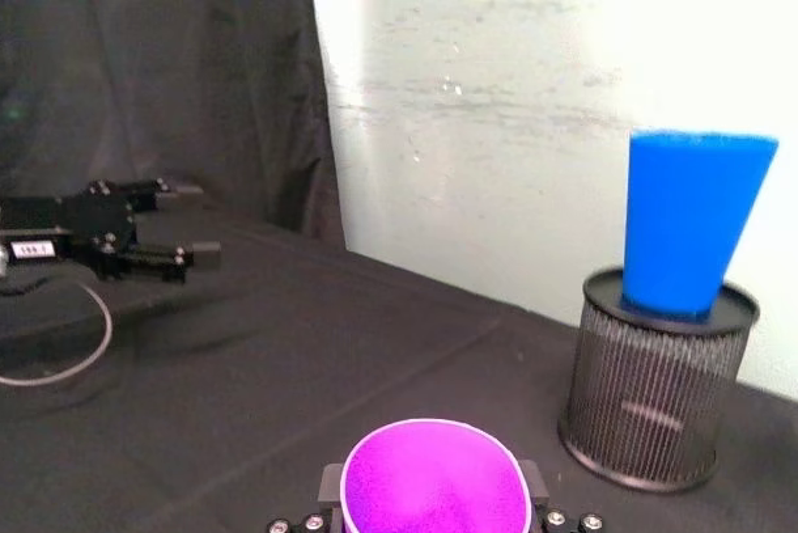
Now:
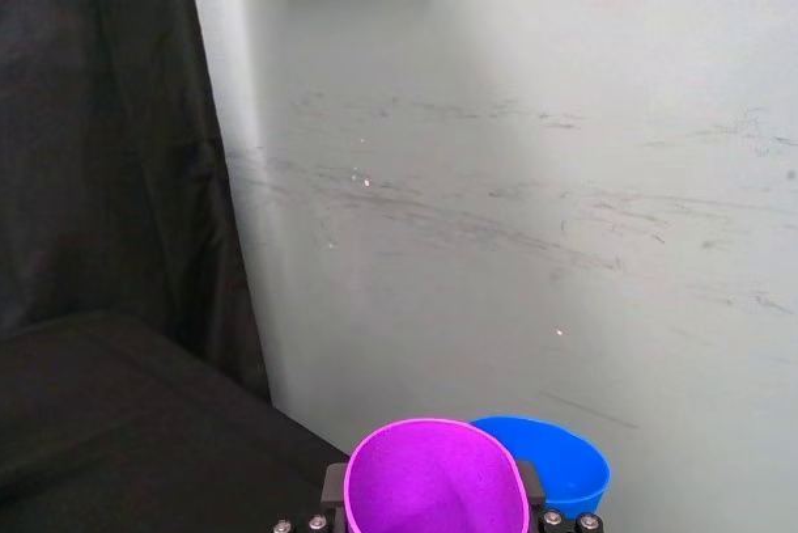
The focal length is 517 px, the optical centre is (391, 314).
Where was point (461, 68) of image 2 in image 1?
out of view
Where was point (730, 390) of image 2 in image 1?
out of view
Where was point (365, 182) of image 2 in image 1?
[456, 90]
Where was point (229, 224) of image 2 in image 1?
[321, 142]
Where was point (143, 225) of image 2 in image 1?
[248, 135]
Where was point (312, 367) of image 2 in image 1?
hidden
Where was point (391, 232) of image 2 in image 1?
[481, 136]
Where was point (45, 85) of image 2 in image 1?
out of view
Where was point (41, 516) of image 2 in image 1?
[215, 316]
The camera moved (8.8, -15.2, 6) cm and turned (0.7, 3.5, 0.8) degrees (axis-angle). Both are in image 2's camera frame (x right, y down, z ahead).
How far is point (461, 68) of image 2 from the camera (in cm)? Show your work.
Match in image 1: out of view, so can't triangulate
Depth ≈ 60.5 cm
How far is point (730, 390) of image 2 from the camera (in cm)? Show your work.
Match in image 1: out of view, so can't triangulate
Depth ≈ 52.0 cm
